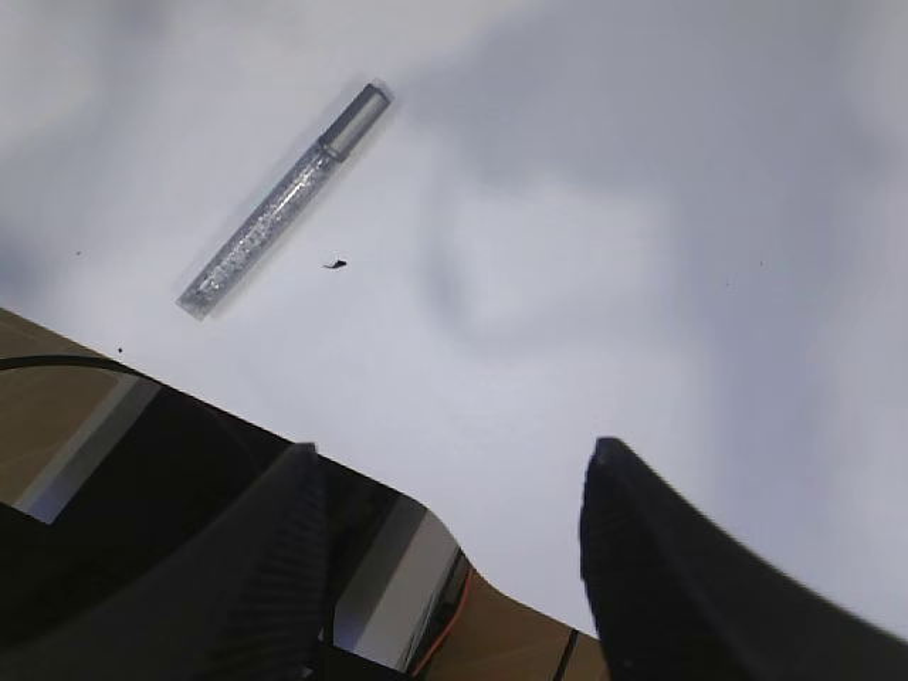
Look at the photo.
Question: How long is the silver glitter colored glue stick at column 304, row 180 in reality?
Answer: It's 13.0 centimetres long.

